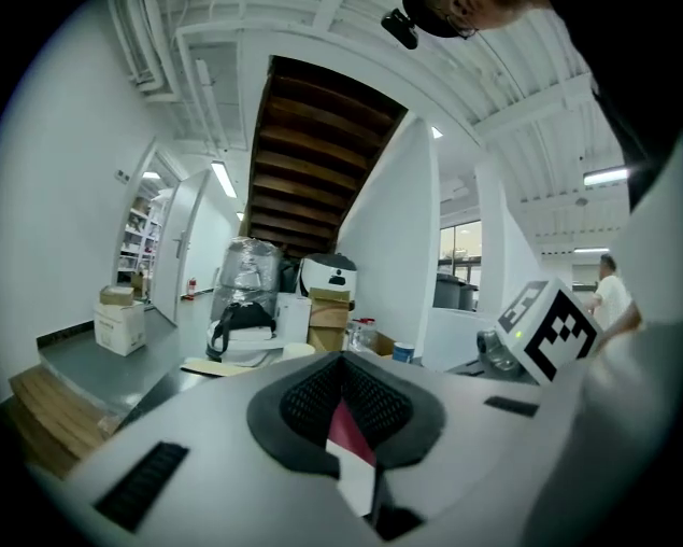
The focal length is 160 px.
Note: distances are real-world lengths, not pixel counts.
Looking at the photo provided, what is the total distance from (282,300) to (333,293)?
43.2 centimetres

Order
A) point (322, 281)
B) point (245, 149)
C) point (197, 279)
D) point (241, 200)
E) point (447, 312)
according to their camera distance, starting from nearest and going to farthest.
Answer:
point (447, 312)
point (322, 281)
point (245, 149)
point (197, 279)
point (241, 200)

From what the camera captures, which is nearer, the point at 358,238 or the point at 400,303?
the point at 400,303

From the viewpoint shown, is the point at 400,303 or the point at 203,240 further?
the point at 203,240

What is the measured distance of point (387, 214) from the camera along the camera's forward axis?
1.467 m

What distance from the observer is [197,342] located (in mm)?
1264

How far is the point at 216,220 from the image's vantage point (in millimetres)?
3284

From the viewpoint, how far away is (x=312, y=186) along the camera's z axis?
180.4 cm

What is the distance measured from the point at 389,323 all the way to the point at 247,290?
3.847ft

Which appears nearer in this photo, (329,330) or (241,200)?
(329,330)

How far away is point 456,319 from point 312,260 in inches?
48.43

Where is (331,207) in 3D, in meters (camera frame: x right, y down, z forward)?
(-0.130, -0.892, 2.089)

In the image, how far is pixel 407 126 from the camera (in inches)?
50.49

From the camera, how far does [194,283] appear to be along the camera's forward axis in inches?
104.26

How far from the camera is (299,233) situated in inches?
90.73

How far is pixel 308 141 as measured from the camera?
1.318 meters

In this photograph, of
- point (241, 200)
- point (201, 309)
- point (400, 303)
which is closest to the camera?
point (400, 303)

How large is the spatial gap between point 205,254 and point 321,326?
11.860ft

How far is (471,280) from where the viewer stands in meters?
5.757

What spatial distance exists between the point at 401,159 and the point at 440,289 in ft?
4.155

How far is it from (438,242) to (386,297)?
58.2cm

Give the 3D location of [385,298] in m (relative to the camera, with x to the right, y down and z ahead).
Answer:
(0.366, 0.211, 1.315)

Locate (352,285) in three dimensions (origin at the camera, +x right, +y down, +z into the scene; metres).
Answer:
(0.104, 0.120, 1.559)
